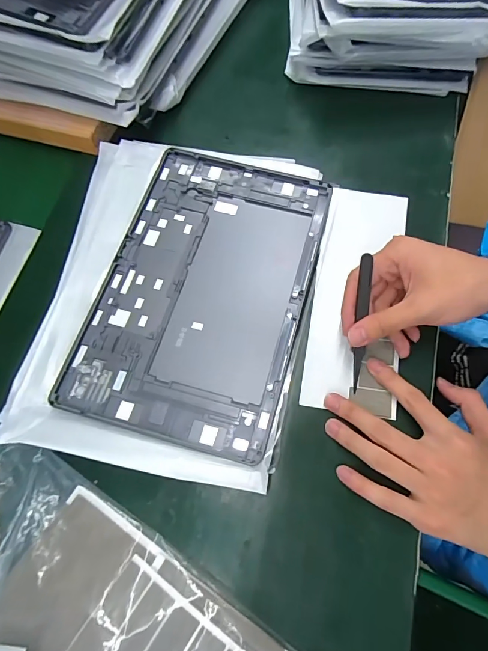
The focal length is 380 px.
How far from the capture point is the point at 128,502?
0.994 ft

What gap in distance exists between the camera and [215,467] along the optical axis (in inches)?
10.99

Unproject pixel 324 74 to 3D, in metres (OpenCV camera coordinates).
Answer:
(0.093, -0.286, 0.411)

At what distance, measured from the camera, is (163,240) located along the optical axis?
0.346 metres

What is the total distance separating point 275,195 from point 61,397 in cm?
24.9

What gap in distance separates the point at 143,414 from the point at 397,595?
223mm

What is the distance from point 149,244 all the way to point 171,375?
12.3cm

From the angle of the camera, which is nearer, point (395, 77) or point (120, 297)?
point (120, 297)

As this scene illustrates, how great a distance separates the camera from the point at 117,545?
288mm

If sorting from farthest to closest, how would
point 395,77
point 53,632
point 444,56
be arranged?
1. point 395,77
2. point 444,56
3. point 53,632

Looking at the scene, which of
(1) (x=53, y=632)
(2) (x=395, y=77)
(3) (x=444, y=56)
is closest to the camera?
(1) (x=53, y=632)

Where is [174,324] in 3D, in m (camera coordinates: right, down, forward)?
(-0.055, -0.003, 0.318)

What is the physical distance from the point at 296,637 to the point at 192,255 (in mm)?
295

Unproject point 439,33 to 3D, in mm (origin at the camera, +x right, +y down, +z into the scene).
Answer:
(191, -285, 342)

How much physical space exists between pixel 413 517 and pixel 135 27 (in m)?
0.471

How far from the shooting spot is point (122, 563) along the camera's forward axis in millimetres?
281

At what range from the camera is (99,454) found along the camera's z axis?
11.11 inches

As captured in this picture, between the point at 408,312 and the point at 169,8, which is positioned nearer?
the point at 408,312

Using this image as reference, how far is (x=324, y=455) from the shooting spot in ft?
0.985

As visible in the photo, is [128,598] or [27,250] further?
[27,250]

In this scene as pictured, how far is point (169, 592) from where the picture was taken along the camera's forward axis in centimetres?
27.5

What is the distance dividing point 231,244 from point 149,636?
29.1 cm

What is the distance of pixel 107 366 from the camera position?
31.0 cm
